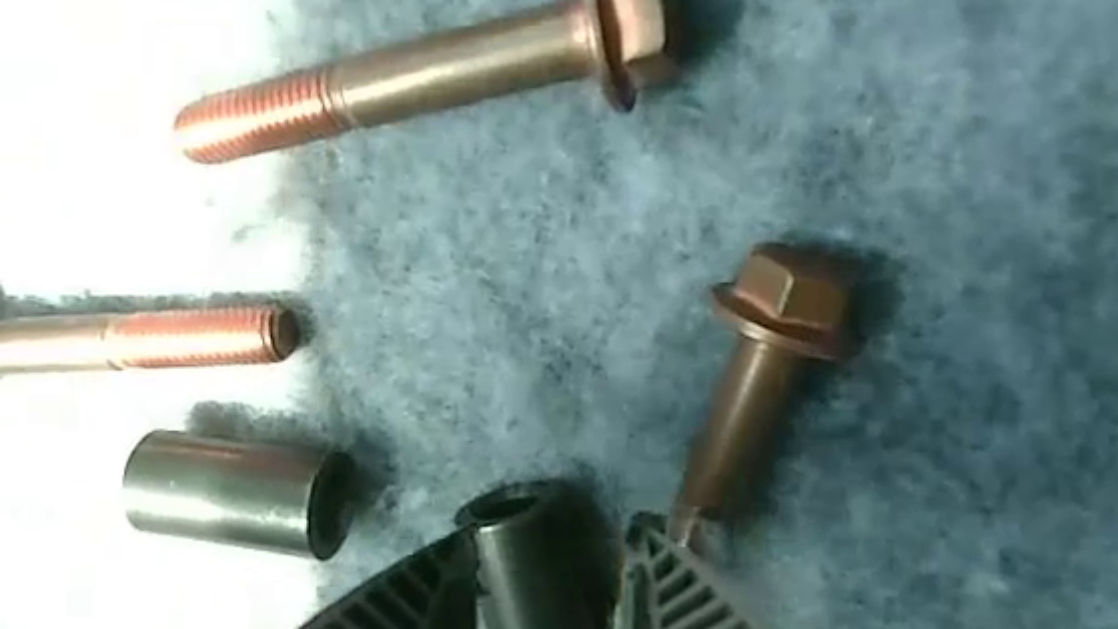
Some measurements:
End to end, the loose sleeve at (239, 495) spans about 4 centimetres.
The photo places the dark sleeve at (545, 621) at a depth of 14 centimetres.
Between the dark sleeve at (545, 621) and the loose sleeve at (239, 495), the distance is 5 centimetres.
